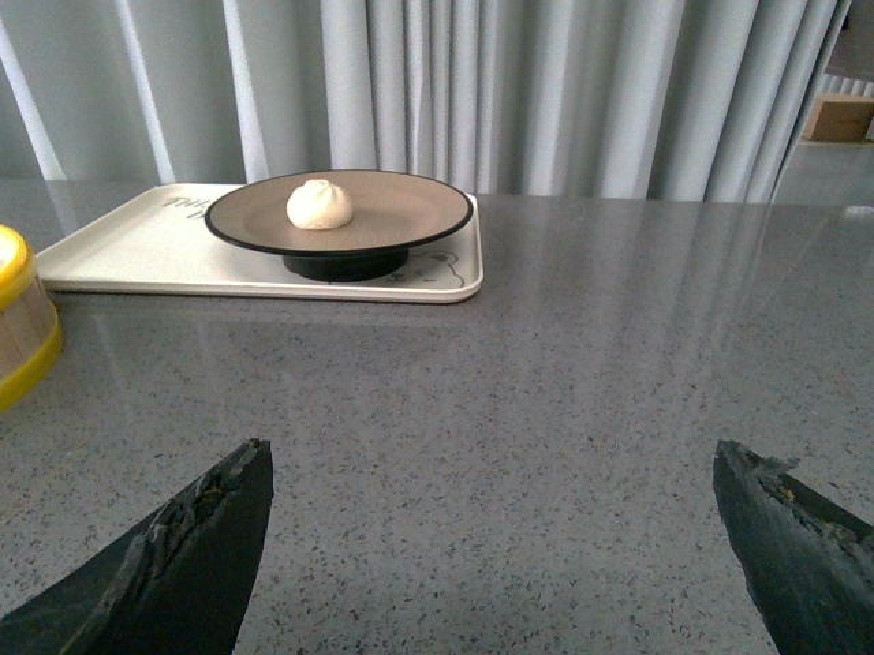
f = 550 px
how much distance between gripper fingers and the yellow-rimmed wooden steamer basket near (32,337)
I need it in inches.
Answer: 13.3
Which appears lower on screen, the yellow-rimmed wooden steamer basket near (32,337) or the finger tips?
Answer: the finger tips
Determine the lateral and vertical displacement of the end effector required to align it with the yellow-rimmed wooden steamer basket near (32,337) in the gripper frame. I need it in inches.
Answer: left 9.9, then down 3.7
